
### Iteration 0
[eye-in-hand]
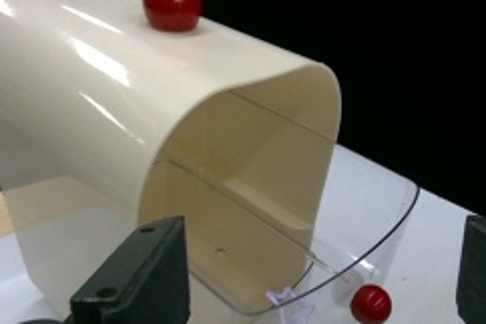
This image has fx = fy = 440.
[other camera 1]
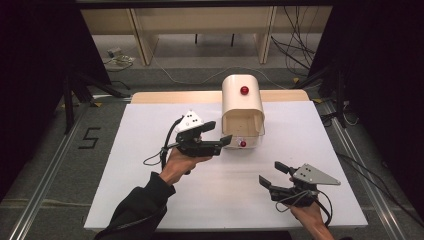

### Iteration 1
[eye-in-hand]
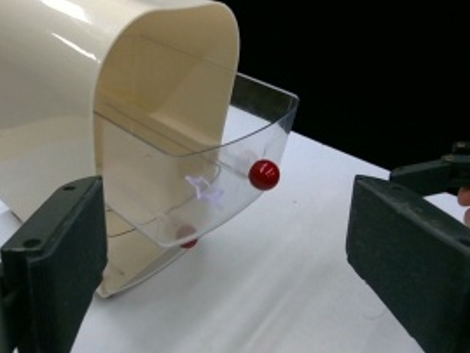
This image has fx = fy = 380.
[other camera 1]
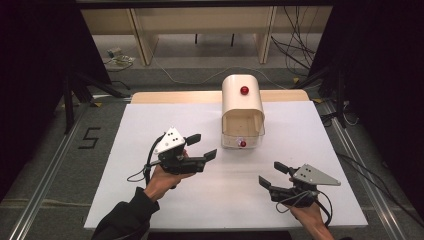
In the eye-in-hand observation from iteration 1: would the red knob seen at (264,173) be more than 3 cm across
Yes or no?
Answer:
No.
